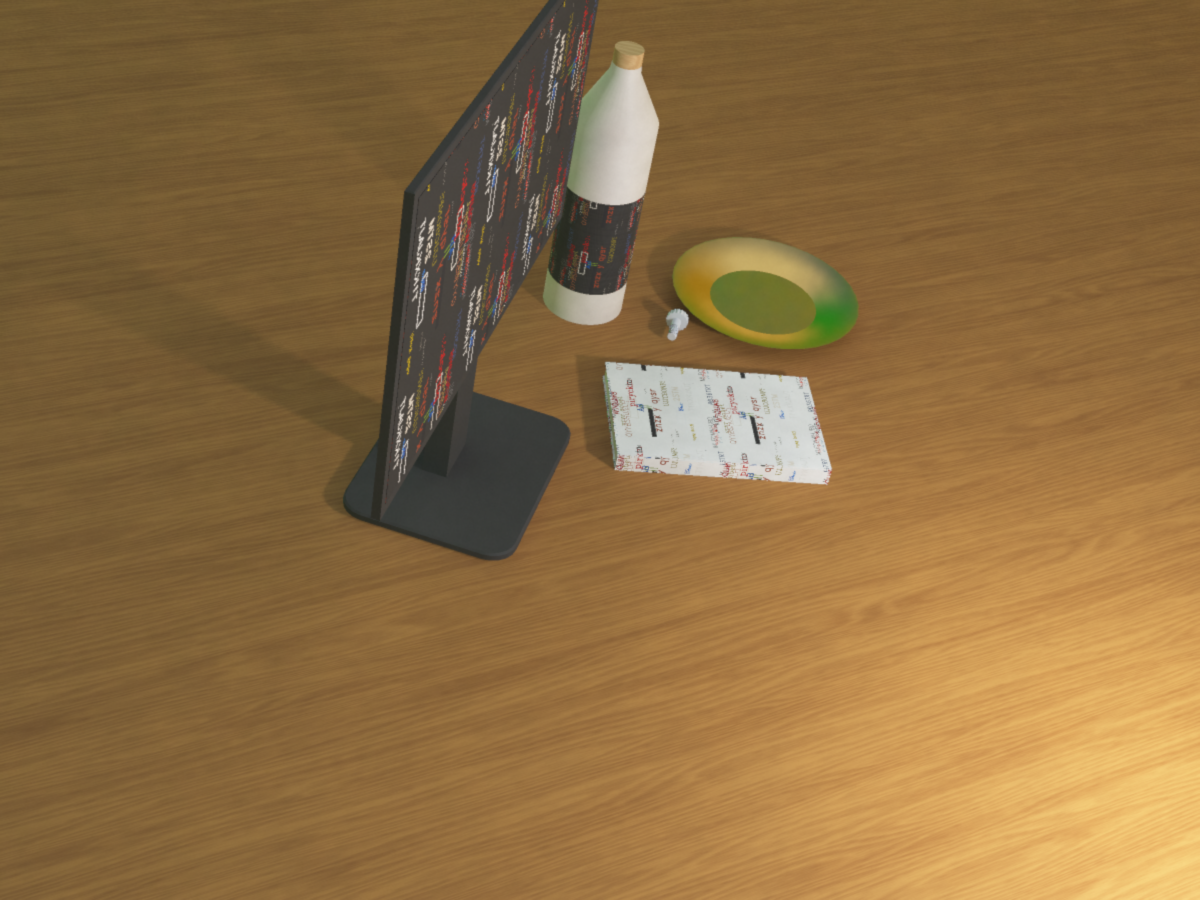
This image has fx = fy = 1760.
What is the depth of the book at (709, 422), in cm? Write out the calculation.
Actual size ≈ 22.0 cm
Edge pixels: (608, 415), (820, 430)
Size in pixels = √((820 - 608)² + (430 - 415)²) = 213 px
Depth = focal length · actual size / size in pixels = 1760 · 22.0 / 213 = 181.8 cm
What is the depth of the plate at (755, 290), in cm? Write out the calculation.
Actual size ≈ 21.3 cm
Edge pixels: (673, 273), (858, 313)
Size in pixels = √((858 - 673)² + (313 - 273)²) = 189 px
Depth = focal length · actual size / size in pixels = 1760 · 21.3 / 189 = 198.3 cm
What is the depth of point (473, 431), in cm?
173.1
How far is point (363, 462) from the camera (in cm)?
167.2
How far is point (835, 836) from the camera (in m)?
1.43
